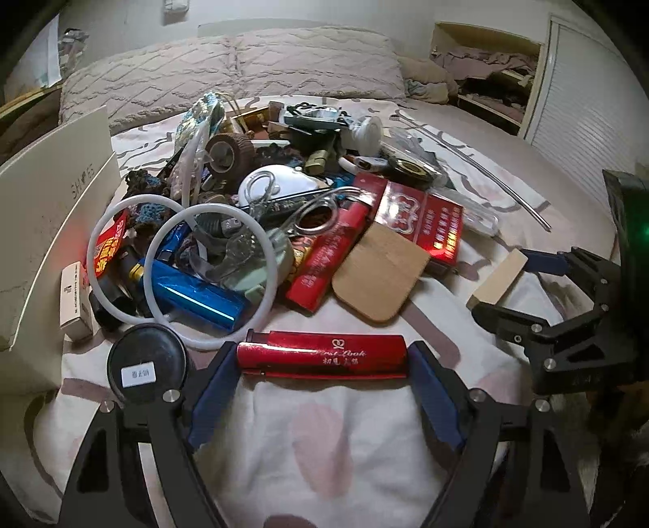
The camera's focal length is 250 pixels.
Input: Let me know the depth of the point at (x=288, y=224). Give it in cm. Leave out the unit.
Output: 13.8
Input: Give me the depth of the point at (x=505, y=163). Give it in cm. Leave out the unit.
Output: 46.9
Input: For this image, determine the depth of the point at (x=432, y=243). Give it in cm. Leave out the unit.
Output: 15.4
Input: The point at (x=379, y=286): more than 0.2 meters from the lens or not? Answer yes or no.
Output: no
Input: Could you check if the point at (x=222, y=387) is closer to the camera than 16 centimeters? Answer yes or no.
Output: yes
